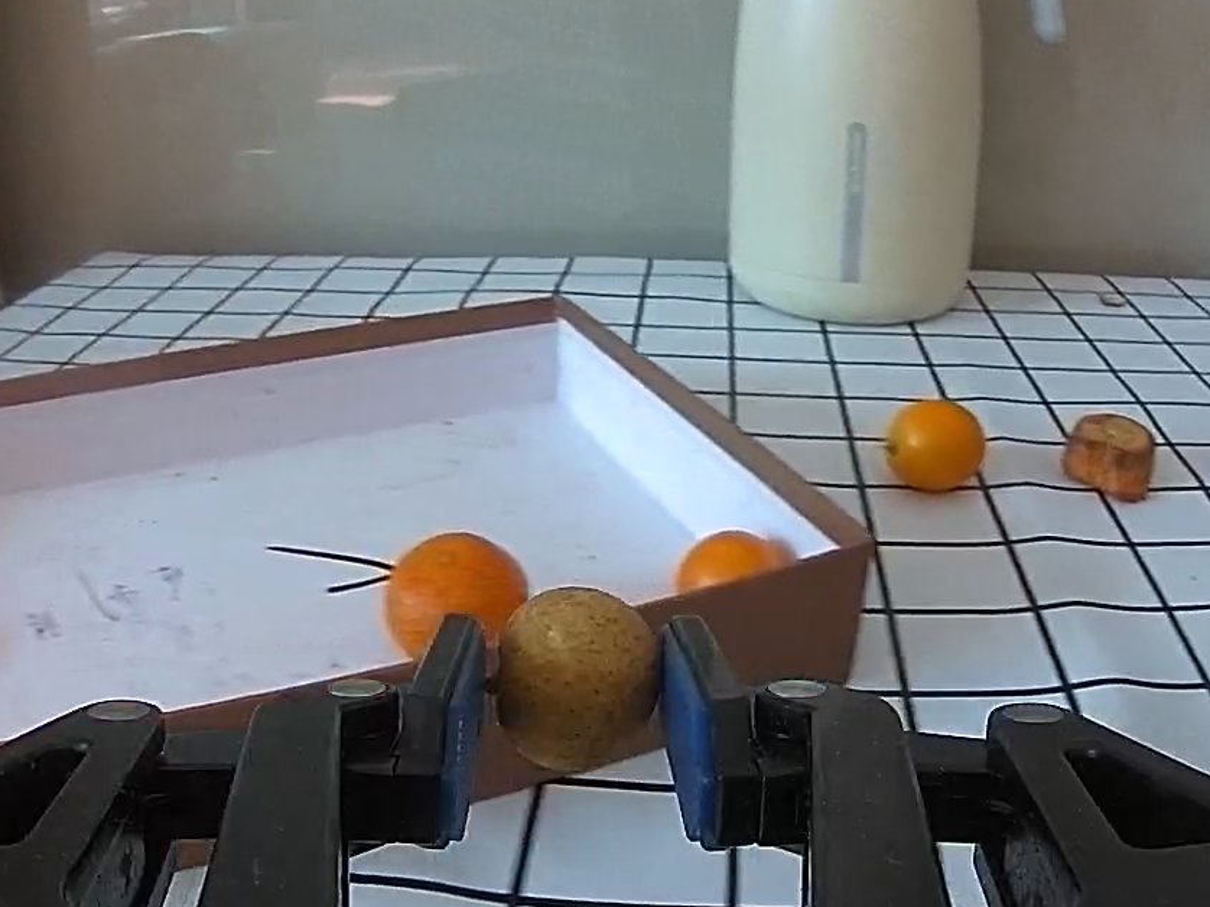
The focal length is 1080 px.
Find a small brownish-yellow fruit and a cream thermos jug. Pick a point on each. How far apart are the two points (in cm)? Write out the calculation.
Small brownish-yellow fruit: at (578, 665), depth ≈ 13.9 cm
Cream thermos jug: at (859, 46), depth ≈ 49.6 cm
Difference across the image ≈ 24.3 cm
Depth difference = 49.6 − 13.9 = 35.7 cm
Straight-line distance = √(difference across the image² + depth difference²) = √(24.3² + 35.7²) = 43.2 cm
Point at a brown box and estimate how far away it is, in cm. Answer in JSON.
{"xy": [33, 548], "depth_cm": 34.4}
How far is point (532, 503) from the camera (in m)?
0.384
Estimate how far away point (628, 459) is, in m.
0.406
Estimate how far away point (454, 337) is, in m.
0.437
